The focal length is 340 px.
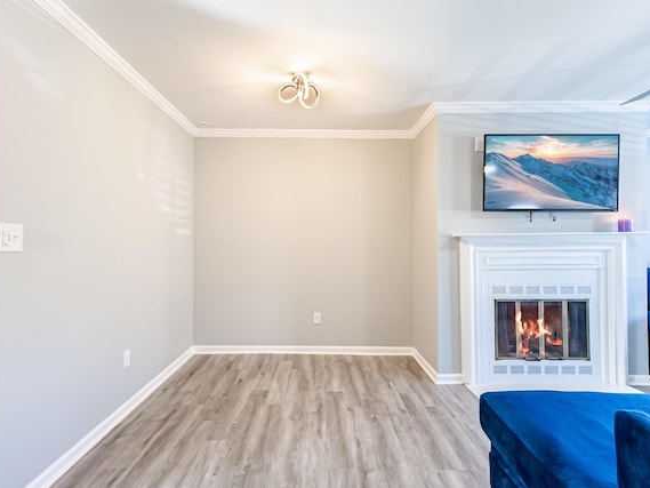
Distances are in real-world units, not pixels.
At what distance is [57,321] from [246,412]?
4.55ft

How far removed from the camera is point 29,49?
1.59 metres

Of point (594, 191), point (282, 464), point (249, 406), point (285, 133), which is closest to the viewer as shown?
point (282, 464)

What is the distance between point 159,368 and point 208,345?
0.85 meters

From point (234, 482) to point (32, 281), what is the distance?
4.68ft

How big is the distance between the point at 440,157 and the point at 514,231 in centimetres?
95

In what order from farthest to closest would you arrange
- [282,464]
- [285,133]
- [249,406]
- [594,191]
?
[285,133], [594,191], [249,406], [282,464]

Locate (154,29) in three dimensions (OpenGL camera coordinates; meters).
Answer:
(-1.01, 1.28, -1.99)

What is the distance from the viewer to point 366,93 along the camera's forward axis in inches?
113

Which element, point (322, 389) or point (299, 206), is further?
point (299, 206)

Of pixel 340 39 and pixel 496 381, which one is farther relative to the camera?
pixel 496 381

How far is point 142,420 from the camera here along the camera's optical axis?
7.77 ft

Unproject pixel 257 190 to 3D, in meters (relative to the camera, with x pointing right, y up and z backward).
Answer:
(-0.78, 0.61, -3.86)

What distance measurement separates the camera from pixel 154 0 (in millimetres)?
1749

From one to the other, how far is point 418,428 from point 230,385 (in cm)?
161

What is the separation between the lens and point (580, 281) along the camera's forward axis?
120 inches

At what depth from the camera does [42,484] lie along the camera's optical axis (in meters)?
1.66

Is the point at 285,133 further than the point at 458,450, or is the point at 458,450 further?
the point at 285,133

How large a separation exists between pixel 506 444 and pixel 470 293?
5.95 feet

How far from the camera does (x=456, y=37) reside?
2.11 meters

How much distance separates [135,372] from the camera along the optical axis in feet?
8.46

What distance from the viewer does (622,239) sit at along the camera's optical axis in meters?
3.03

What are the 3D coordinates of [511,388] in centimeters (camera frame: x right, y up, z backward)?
(158, -123, -294)
